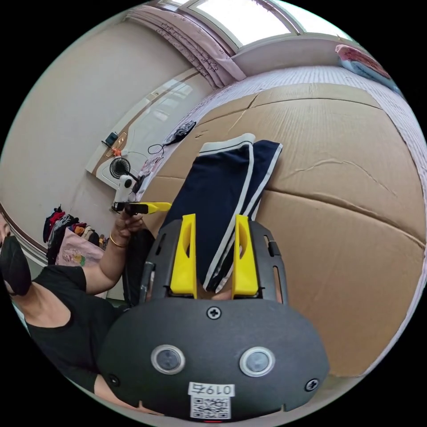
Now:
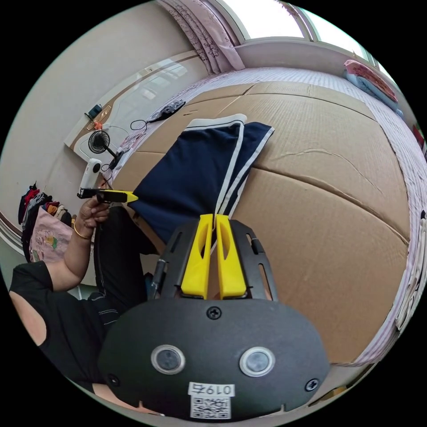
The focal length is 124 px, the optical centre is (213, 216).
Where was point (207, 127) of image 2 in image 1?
[219, 151]
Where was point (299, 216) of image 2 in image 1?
[310, 238]
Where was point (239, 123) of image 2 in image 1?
[248, 144]
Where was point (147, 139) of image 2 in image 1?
[165, 163]
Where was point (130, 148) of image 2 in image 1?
[150, 172]
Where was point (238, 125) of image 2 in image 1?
[247, 146]
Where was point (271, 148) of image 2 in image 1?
[281, 166]
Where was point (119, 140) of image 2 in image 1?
[139, 164]
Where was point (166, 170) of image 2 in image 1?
[185, 197]
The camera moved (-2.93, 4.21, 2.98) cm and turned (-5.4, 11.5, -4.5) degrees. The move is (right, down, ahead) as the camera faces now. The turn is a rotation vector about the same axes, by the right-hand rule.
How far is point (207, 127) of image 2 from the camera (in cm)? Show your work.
In image 1: (219, 151)
Lens distortion: too large to triangulate
Depth ≈ 44.7 cm
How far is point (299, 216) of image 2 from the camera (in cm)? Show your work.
In image 1: (310, 238)
Lens distortion: too large to triangulate
Depth ≈ 25.2 cm
